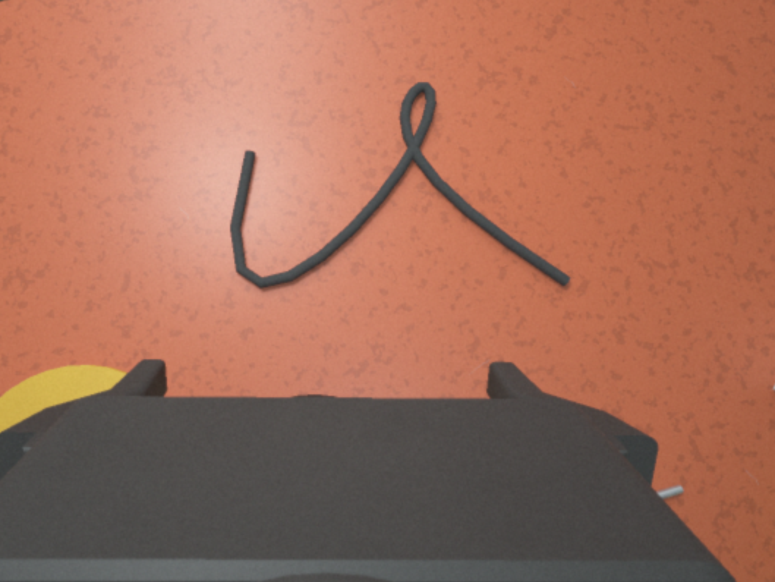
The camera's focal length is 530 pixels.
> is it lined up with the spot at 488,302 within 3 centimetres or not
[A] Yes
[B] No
[B]
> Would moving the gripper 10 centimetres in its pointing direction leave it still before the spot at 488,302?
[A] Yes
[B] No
[B]
